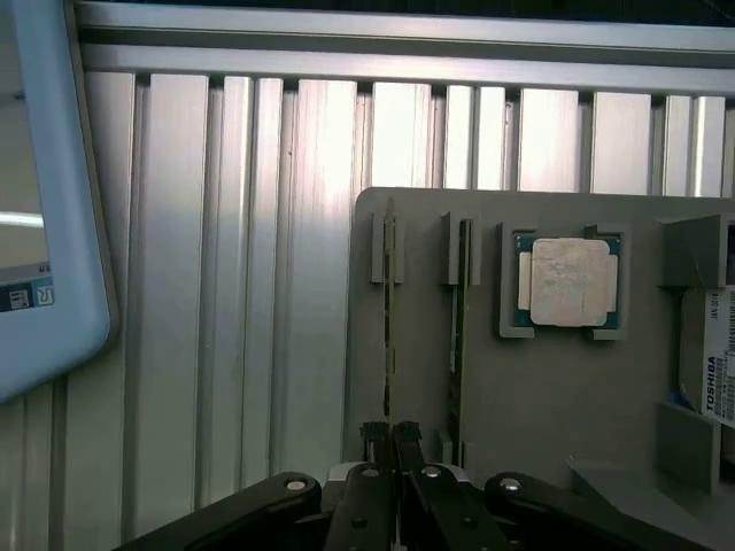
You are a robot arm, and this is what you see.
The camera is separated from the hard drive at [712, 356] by 8.1 in.
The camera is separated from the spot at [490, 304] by 9.2 in.
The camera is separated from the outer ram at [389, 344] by 9.1 in.
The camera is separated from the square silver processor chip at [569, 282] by 8.7 in.
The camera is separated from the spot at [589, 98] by 9.7 in.
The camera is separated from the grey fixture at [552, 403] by 9.3 in.
